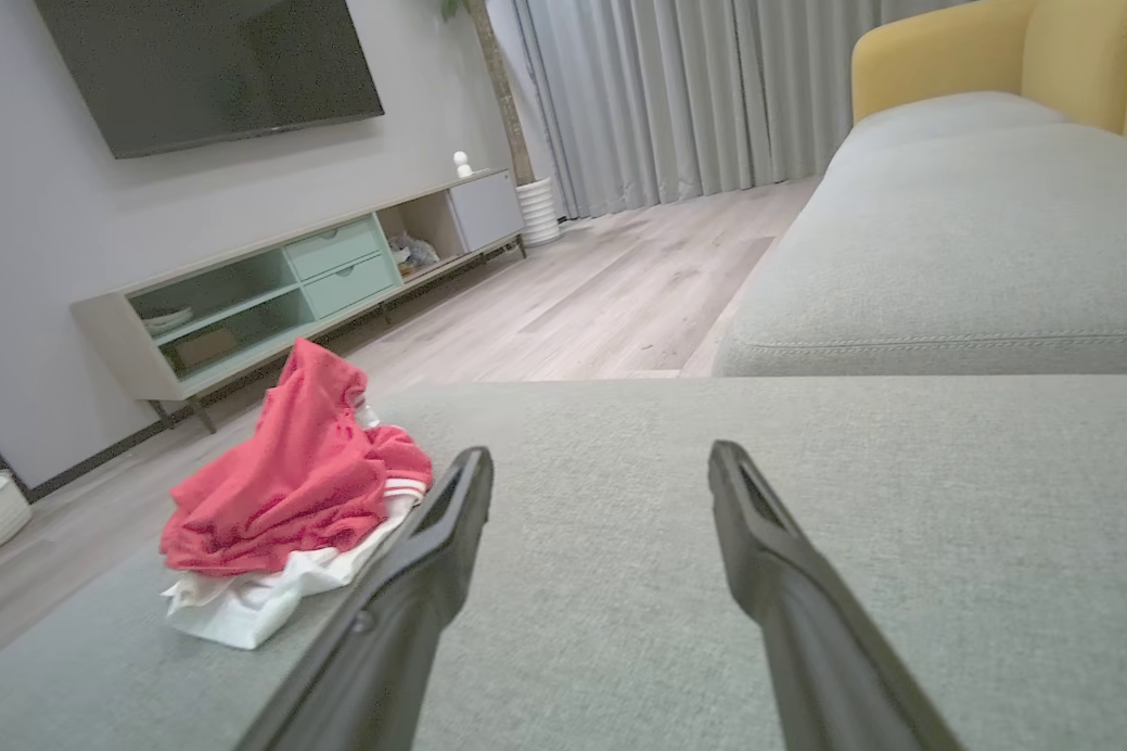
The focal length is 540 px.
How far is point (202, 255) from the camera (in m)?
2.00
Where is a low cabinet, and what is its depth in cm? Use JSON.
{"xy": [257, 301], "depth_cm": 189.9}
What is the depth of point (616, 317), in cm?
178.0
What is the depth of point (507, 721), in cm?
19.0
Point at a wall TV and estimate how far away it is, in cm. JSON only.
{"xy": [213, 61], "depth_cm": 190.8}
